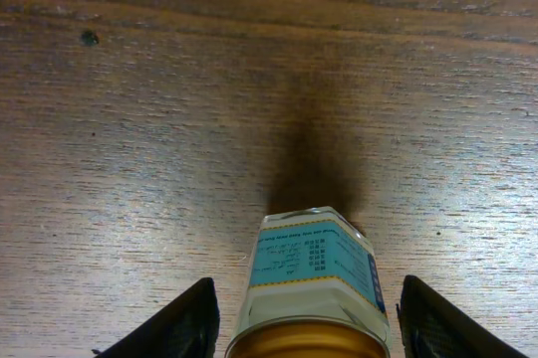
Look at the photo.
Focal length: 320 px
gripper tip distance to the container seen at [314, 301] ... 2 centimetres.
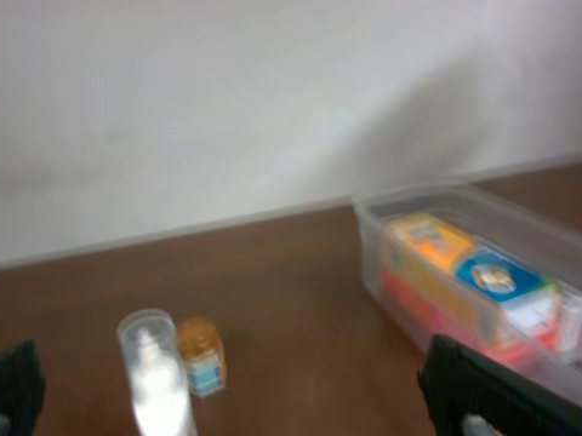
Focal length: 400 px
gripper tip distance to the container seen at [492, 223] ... 42 centimetres.
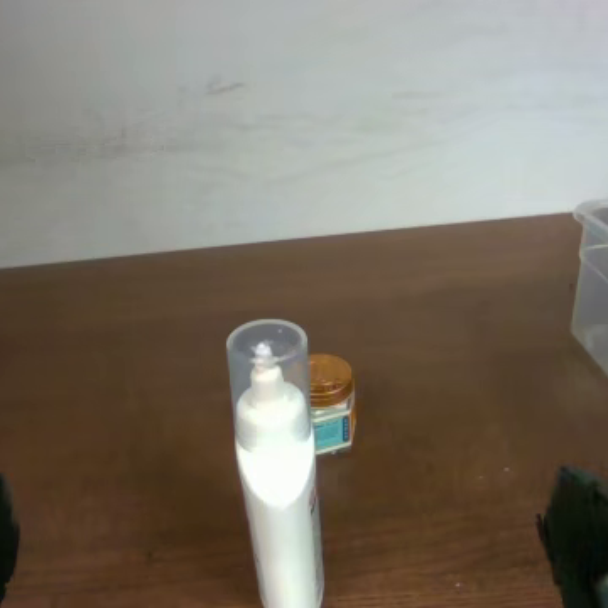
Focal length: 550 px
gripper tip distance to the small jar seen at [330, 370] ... 22 centimetres.
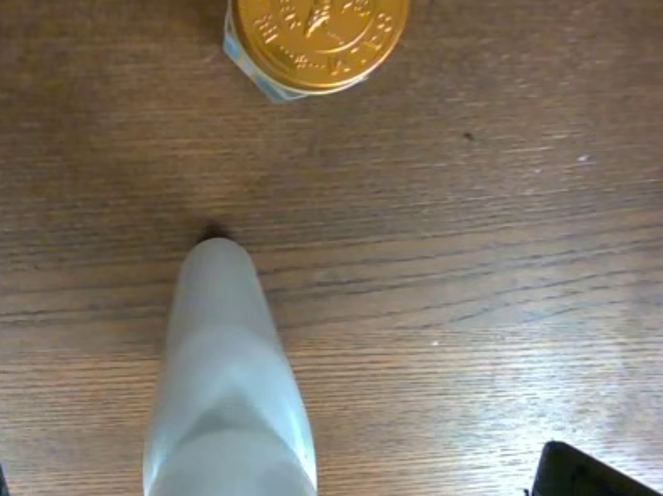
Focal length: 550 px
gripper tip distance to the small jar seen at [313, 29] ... 9 centimetres.
